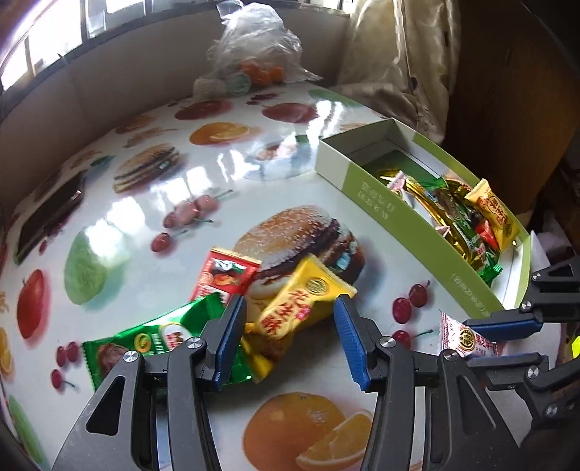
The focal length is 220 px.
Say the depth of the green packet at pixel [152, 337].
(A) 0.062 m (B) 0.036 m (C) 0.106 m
C
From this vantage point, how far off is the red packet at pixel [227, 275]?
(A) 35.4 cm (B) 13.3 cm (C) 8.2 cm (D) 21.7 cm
B
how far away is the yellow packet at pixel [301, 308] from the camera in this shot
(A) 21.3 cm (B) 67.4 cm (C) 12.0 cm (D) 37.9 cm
C
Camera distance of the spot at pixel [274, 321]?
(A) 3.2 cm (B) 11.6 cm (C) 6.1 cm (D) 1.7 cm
B
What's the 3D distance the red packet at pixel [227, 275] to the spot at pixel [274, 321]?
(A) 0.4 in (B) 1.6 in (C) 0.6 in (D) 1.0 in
B
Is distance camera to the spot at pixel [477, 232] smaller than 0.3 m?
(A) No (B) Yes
B
